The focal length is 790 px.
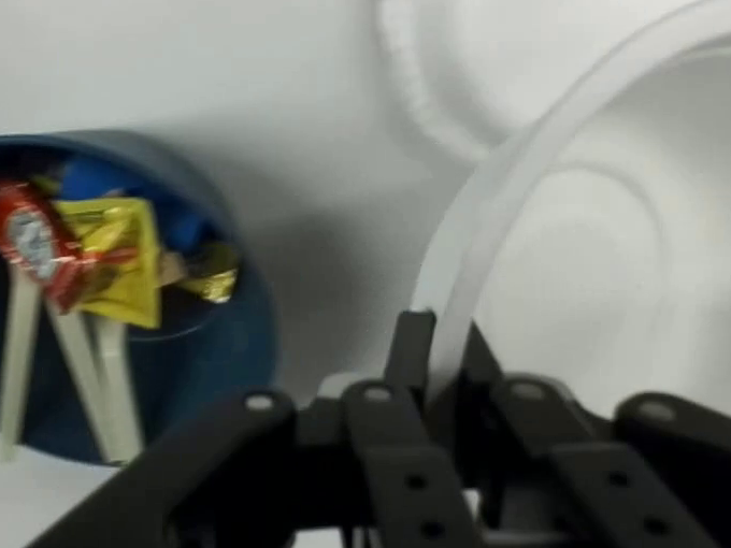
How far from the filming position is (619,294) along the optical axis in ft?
0.725

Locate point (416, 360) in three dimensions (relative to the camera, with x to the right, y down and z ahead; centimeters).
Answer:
(0.9, 1.5, 14.2)

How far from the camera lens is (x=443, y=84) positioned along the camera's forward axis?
0.306 m

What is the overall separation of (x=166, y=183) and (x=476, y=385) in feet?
0.601

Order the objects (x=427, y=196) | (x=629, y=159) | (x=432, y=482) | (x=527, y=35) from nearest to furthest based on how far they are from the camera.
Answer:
(x=432, y=482) < (x=629, y=159) < (x=527, y=35) < (x=427, y=196)

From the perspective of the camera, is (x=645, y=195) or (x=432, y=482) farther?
(x=645, y=195)

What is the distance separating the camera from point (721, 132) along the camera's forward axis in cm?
19.3

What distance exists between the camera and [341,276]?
378mm

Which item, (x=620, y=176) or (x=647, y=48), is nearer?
(x=647, y=48)

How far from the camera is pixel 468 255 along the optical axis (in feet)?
0.471

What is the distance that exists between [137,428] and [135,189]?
4.86 inches

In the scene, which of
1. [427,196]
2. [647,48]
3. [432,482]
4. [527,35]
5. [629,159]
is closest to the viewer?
[432,482]

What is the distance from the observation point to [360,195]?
350mm

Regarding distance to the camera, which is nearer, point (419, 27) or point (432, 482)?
point (432, 482)

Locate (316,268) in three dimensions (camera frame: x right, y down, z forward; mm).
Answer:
(-24, -3, 376)

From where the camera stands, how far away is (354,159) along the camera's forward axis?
33.9cm

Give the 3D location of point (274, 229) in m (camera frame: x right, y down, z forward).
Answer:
(-0.042, -0.021, 0.364)

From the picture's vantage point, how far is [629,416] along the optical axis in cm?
12.3

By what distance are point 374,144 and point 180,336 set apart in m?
0.138

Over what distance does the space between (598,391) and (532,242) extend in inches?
1.91

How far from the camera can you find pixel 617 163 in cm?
20.4

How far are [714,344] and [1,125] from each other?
0.970 ft
